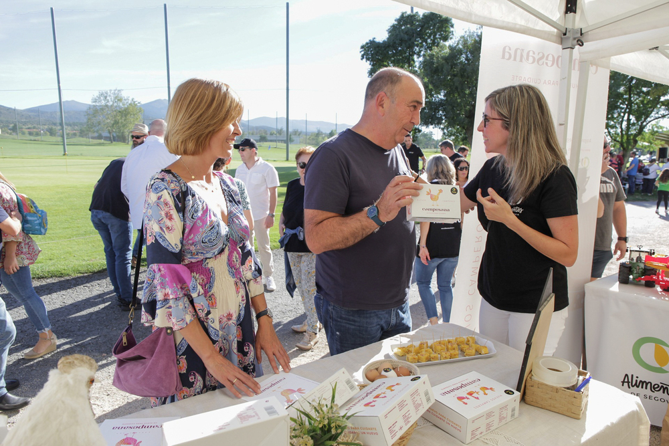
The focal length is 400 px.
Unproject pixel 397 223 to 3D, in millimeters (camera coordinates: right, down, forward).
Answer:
(328, 0, 2100)

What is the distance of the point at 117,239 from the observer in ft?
16.9

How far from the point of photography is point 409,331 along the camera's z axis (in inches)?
89.9

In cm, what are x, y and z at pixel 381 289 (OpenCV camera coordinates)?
(24, 34, 206)

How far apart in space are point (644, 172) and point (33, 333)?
2520cm

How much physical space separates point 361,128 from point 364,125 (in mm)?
22

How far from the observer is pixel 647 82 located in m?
23.3

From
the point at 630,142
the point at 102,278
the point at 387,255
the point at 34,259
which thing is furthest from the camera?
the point at 630,142

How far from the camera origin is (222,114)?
1.63 meters

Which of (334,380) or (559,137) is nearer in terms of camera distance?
(334,380)

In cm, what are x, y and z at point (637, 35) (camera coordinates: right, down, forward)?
(215, -133, 287)

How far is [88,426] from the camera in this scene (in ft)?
2.34

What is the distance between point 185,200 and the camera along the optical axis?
5.12 ft

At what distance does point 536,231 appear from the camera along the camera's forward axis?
6.90ft

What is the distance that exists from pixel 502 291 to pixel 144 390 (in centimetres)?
183

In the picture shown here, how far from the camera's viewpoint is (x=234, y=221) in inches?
70.9

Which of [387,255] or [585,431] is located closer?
[585,431]

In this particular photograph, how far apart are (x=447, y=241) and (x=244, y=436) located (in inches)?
143

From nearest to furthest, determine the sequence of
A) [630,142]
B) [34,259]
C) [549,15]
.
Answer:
[549,15] < [34,259] < [630,142]

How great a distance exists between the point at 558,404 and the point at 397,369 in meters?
0.59

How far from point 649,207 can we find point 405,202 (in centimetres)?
1780

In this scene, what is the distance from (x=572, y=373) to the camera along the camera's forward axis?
1.50 metres

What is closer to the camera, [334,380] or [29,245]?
[334,380]
